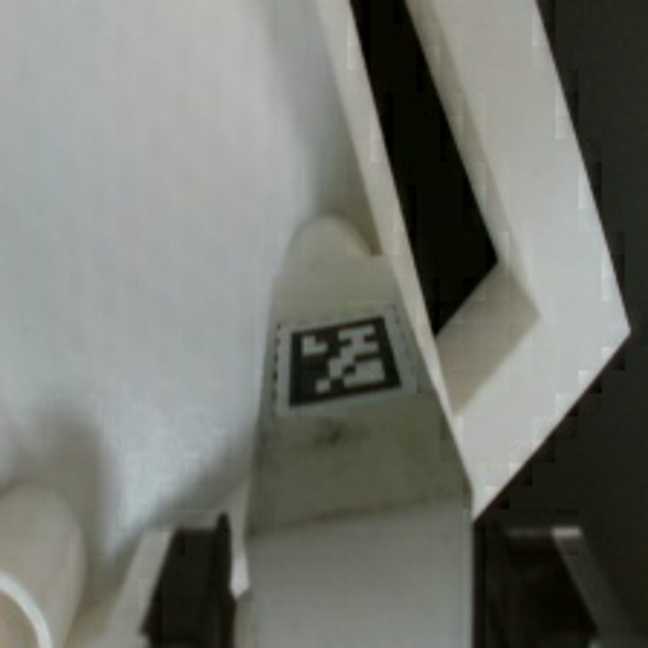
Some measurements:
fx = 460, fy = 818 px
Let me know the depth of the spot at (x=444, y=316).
Depth: 0.149 m.

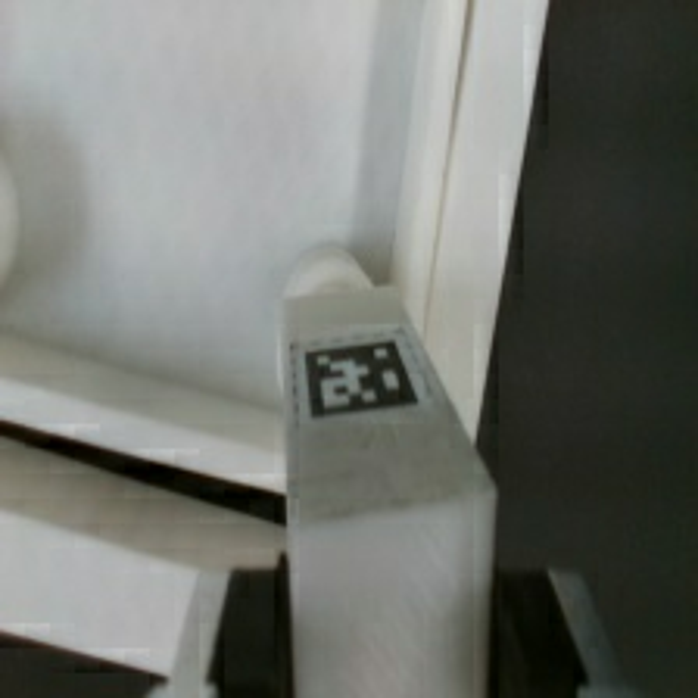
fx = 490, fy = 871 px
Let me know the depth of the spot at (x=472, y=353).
Depth: 0.148 m.

